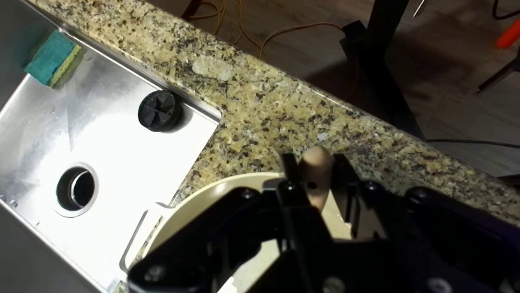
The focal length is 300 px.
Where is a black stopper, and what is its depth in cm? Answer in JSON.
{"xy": [158, 110], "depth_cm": 58.1}
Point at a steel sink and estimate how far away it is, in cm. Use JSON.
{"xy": [113, 162], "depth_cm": 61.4}
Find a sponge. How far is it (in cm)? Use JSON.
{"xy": [53, 58], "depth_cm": 64.9}
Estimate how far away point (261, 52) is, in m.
1.360
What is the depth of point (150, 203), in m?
0.583
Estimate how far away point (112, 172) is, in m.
0.611
